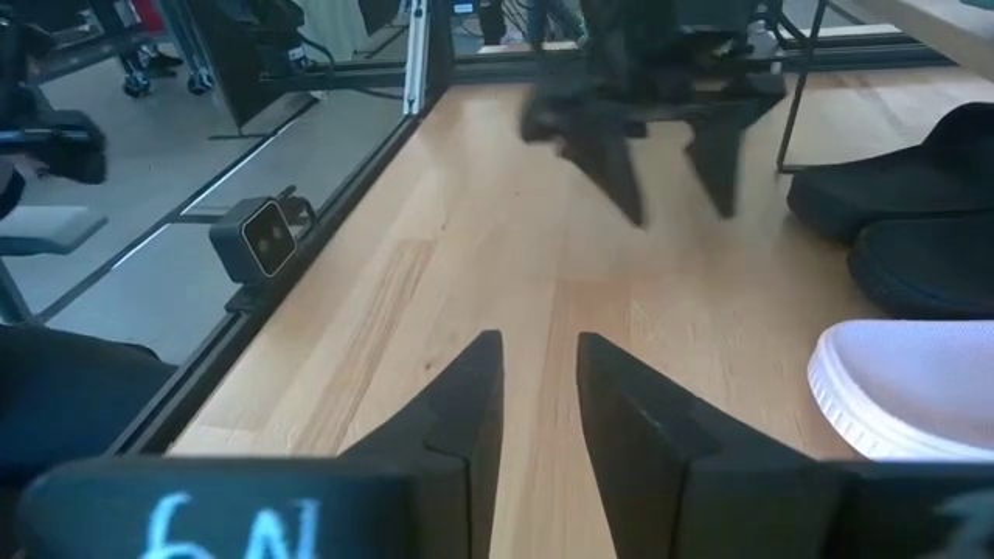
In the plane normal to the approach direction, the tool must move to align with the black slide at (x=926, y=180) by 26.7 centimeters right and 0.2 centimeters up.
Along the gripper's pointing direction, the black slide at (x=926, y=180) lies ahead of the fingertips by 22.8 centimeters.
